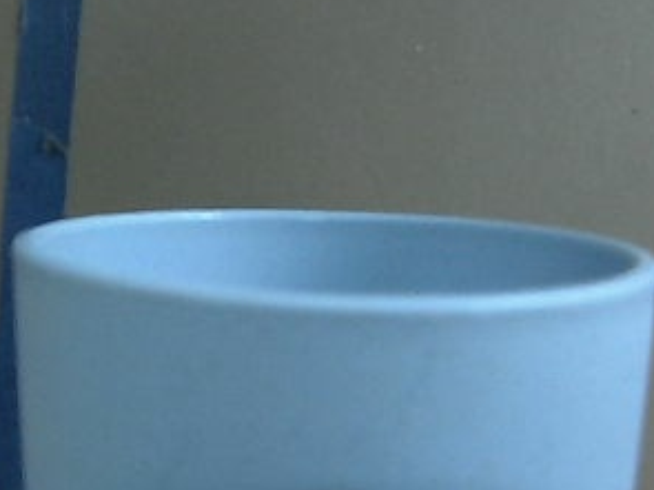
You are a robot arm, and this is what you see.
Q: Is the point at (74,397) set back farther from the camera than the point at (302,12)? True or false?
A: false
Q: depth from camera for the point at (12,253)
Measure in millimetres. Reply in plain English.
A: Close to 164 millimetres.
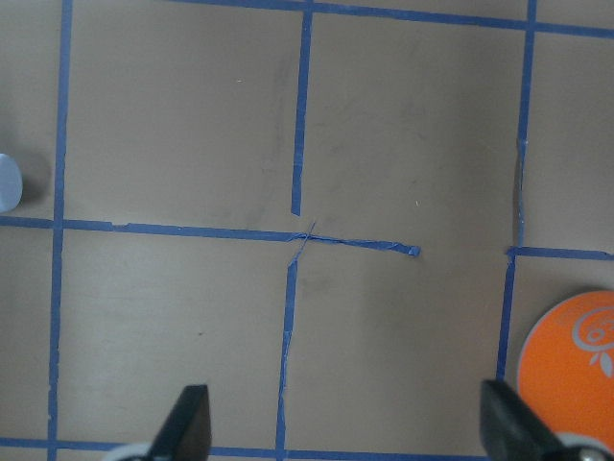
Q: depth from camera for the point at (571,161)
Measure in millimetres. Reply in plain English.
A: Close to 475 millimetres.
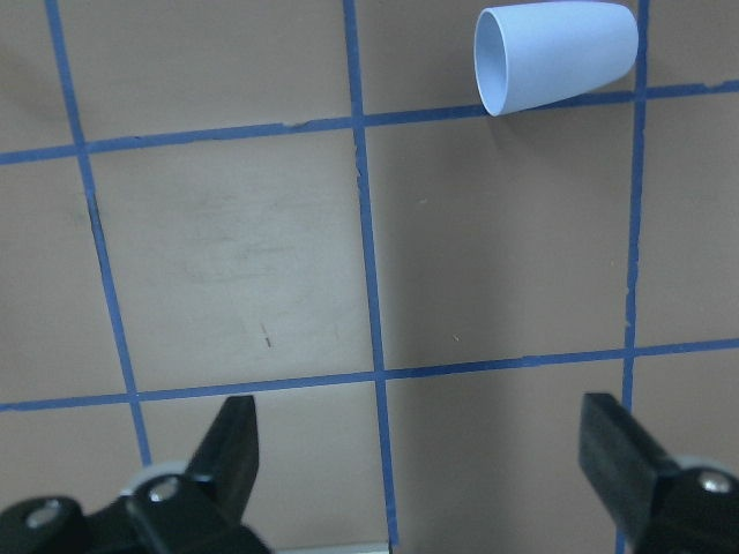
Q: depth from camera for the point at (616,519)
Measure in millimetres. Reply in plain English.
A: Close to 122 millimetres.
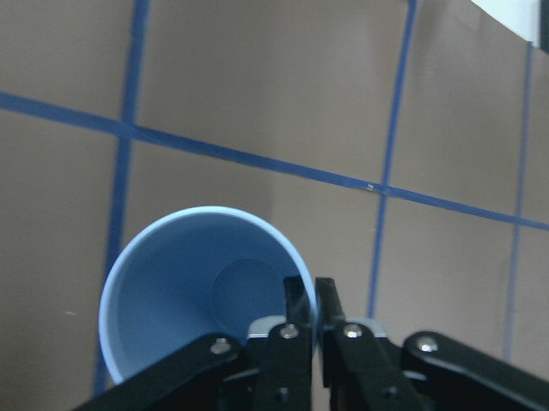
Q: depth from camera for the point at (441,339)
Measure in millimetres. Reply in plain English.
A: Close to 108 millimetres.
